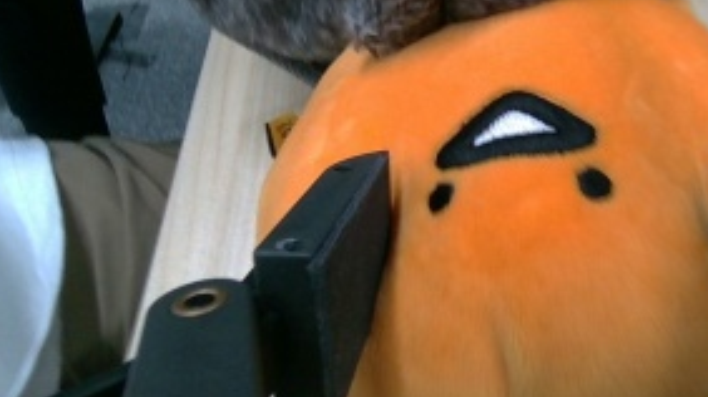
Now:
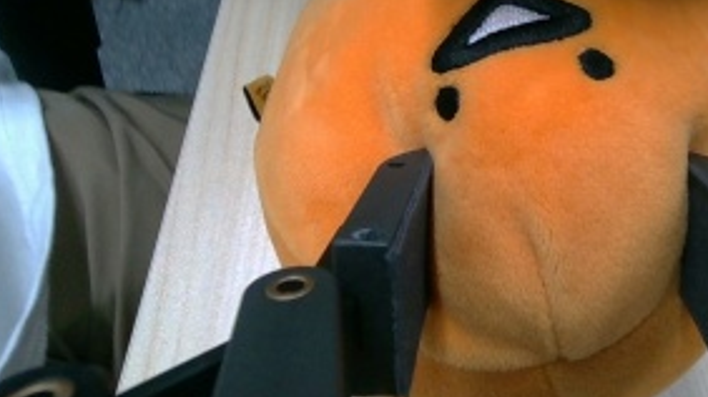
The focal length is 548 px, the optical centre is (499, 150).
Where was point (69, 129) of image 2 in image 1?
[75, 172]
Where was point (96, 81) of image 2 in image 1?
[102, 131]
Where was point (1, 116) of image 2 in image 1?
[13, 167]
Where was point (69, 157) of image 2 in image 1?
[75, 197]
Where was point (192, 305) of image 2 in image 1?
hidden
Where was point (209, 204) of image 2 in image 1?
[201, 219]
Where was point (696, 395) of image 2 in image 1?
hidden
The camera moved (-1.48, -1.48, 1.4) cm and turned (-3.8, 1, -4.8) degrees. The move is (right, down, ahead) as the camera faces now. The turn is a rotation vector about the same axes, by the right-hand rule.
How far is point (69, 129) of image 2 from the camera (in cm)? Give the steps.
In image 1: (75, 172)
Lens distortion: small
Without the rotation = (75, 172) rotated by (3.8, -1, 4.8) degrees = (60, 99)
Disparity in y = 99 − 129 = -30 px
Pixels from centre = 99 − 150 = -51 px
Depth = (focal length × move down − pixels from centre × move ahead) / disparity = (548 × (-1.48) − (-51) × 1.4) / (-30) = (-811.04 − (-71.4)) / (-30) = -739.64 / (-30) = 24.7 cm
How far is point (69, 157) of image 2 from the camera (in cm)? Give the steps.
In image 1: (75, 197)
Lens distortion: small
Without the rotation = (75, 197) rotated by (3.8, -1, 4.8) degrees = (59, 125)
Disparity in y = 125 − 157 = -32 px
Pixels from centre = 125 − 150 = -25 px
Depth = (focal length × move down − pixels from centre × move ahead) / disparity = (548 × (-1.48) − (-25) × 1.4) / (-32) = (-811.04 − (-35)) / (-32) = -776.04 / (-32) = 24.3 cm
